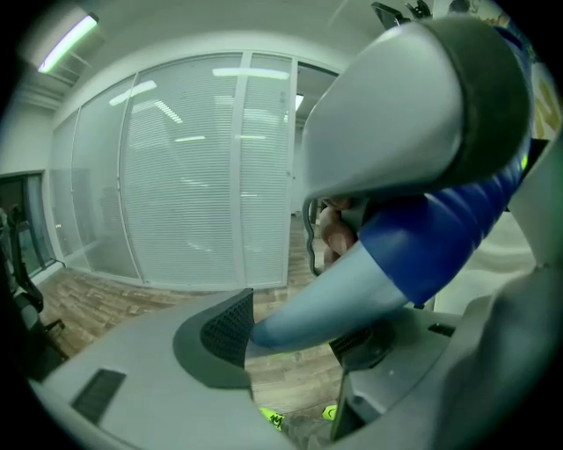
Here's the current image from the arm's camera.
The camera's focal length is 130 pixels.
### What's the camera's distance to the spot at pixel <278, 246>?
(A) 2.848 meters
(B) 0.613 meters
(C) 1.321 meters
(C) 1.321 meters

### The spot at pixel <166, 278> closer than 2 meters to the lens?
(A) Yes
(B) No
(A) Yes

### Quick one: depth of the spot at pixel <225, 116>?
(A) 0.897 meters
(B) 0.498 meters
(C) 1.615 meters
(A) 0.897 meters

